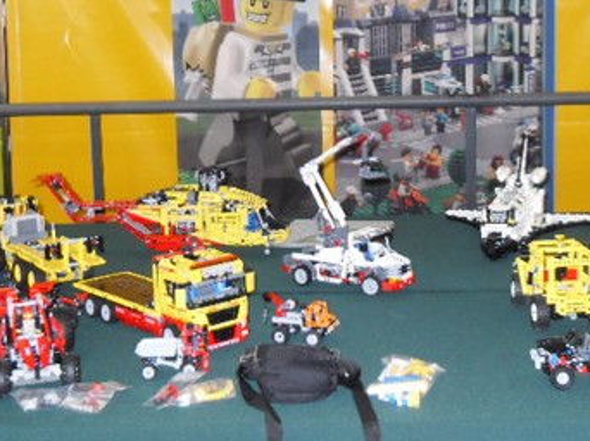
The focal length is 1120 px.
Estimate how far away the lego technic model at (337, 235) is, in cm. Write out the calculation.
Edge pixels: (365, 135), (366, 295)
Actual span: about 35.2 cm
Span in the image = sqrt((366 - 365)^2 + (295 - 135)^2) = 160 px
Depth = focal length * actual span / span in the image = 1120 * 35.2 / 160 = 246.4 cm
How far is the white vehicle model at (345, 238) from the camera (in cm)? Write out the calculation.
Edge pixels: (362, 135), (364, 293)
Actual span: about 34.9 cm
Span in the image = sqrt((364 - 362)^2 + (293 - 135)^2) = 158 px
Depth = focal length * actual span / span in the image = 1120 * 34.9 / 158 = 247.4 cm
